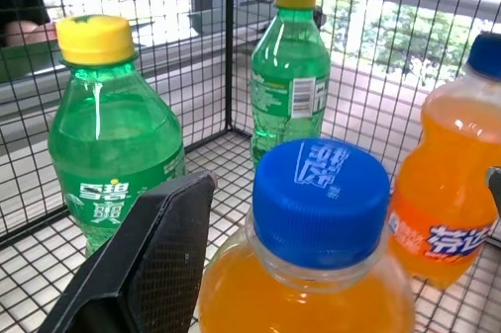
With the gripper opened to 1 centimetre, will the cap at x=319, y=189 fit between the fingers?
no
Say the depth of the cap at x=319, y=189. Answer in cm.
7.8 centimetres
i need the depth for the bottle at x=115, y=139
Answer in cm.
17.3 centimetres
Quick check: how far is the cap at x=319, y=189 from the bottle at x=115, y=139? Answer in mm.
128 millimetres
